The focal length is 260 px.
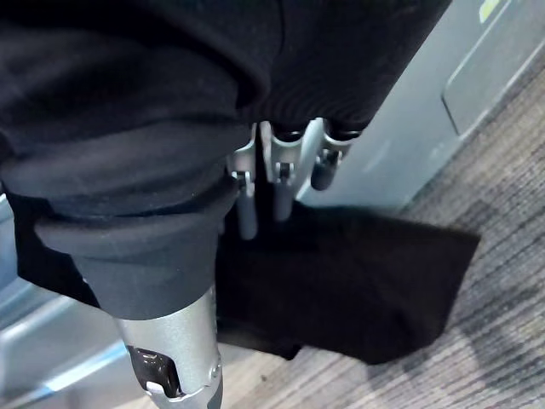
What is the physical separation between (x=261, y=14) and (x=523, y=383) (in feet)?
1.17

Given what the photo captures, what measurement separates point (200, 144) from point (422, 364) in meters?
0.36

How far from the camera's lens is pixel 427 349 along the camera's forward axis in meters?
0.29

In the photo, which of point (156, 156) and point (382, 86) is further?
point (382, 86)

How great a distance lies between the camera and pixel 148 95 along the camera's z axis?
0.04 metres

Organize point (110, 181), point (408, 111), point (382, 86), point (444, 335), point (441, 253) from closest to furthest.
1. point (110, 181)
2. point (382, 86)
3. point (408, 111)
4. point (441, 253)
5. point (444, 335)

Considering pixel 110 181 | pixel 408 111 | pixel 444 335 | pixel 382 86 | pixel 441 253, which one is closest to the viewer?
pixel 110 181

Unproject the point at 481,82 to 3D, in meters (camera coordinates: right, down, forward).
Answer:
(0.128, -0.080, 0.150)

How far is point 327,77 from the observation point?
0.06m

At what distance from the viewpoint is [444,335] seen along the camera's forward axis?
0.911ft

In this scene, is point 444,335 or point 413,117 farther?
point 444,335

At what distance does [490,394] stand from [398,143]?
0.898 feet

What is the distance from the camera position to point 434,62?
11.9 centimetres

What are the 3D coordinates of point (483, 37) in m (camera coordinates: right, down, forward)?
(0.107, -0.088, 0.123)

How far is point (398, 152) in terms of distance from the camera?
6.46 inches

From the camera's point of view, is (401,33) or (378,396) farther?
(378,396)

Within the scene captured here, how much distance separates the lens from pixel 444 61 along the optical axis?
0.399 feet

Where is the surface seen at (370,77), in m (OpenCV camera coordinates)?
(0.025, -0.034, 0.062)

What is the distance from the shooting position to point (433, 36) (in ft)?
0.35

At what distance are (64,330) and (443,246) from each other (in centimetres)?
26.4

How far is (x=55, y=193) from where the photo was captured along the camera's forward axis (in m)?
0.04

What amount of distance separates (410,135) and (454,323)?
9.11 inches

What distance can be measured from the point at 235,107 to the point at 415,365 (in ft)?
1.17
